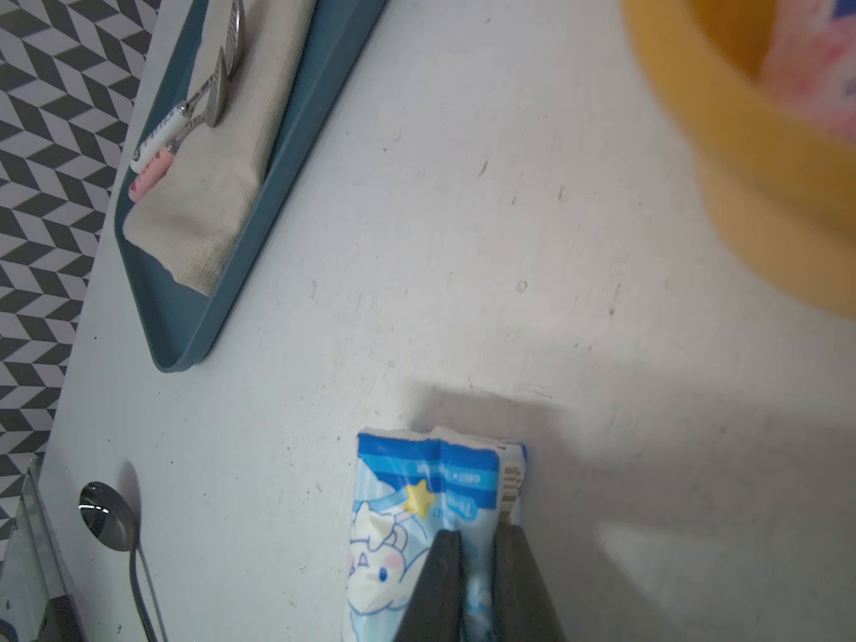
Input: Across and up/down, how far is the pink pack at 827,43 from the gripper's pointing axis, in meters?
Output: right: 0.073 m, up: 0.105 m
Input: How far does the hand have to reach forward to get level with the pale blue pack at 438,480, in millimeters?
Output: 6 mm
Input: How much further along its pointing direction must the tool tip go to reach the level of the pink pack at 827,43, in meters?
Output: 0.030 m
